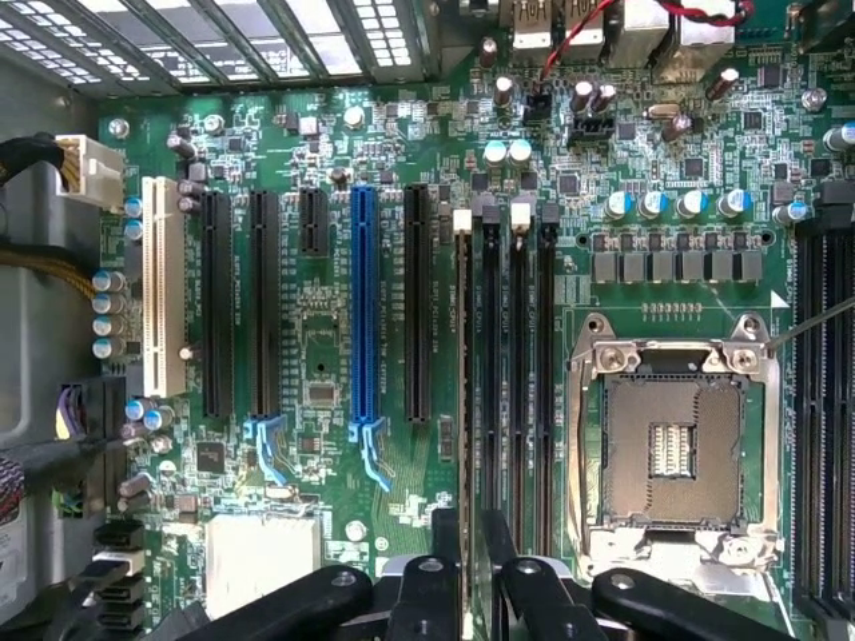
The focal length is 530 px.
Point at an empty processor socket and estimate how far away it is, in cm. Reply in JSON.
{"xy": [675, 448], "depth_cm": 19.7}
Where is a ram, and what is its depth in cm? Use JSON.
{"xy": [464, 401], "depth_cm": 19.0}
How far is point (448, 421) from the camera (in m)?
0.207
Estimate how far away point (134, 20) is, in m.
0.165
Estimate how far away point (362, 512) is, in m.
0.211
